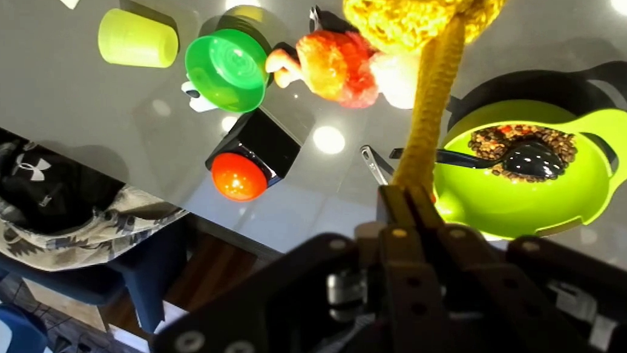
Which lies at a shorter distance from the camera: the spot at pixel 155,316 or the spot at pixel 122,118?
Answer: The spot at pixel 122,118 is the nearer one.
quick check: the spot at pixel 569,254 or the spot at pixel 586,79 closer to cam?
Answer: The spot at pixel 569,254 is closer to the camera.
What depth would a depth sensor at the camera report for the spot at pixel 542,227?
Answer: Maybe 55.0 centimeters.
Is it more than 200 centimeters from the camera to the spot at pixel 152,116?
Answer: No.
Can you tell how far the spot at pixel 227,324 is from the camera?
Answer: Estimated at 9.1 centimeters.
Distance between the spot at pixel 227,324 and the spot at pixel 542,227 please
Answer: Approximately 55.2 centimeters.
